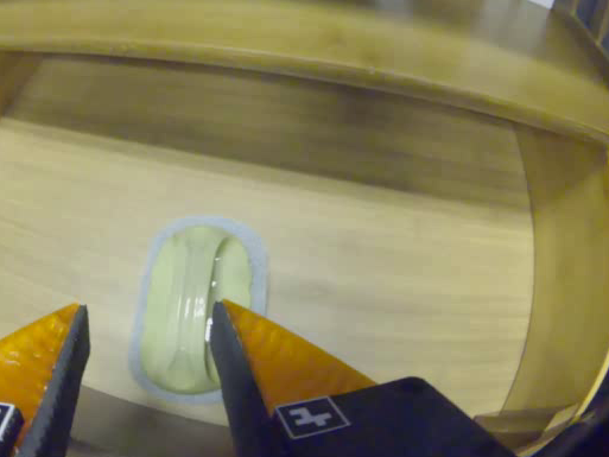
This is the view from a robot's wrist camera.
The z-distance from the camera to the surface at [322, 299] is 26.0 cm.
Going straight from the surface at [124, 217] to the surface at [404, 349] covers 23.7 cm.
The surface at [404, 349] appears at a camera distance of 25.8 cm.
The surface at [160, 45] sits 16.4 cm from the camera.
The image puts the surface at [446, 346] at a depth of 26.5 cm.
Looking through the camera, the surface at [124, 217] is about 25.9 cm away.
